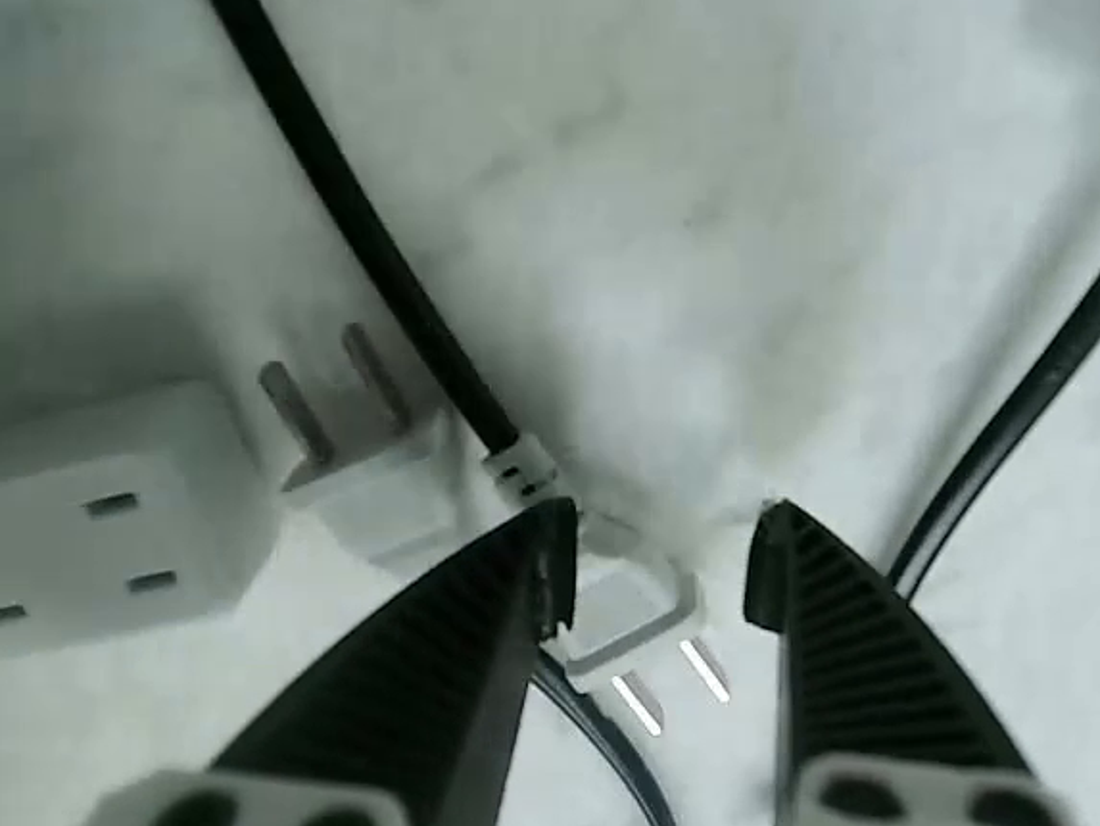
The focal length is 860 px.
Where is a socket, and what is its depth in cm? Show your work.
Location: (116, 519)
Edges: (100, 405), (142, 628)
Apparent size = √((142 − 100)² + (628 − 405)²) = 227 px
Physical size ≈ 3.1 cm
Depth = focal length × physical size ÷ apparent size = 860 × 3.1 ÷ 227 = 11.7 cm
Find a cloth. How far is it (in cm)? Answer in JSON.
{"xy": [807, 185], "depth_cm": 11.5}
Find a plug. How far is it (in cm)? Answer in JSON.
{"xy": [624, 613], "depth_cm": 12.8}
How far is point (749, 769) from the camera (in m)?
0.156
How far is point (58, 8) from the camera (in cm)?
10.5
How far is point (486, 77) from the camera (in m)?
0.109
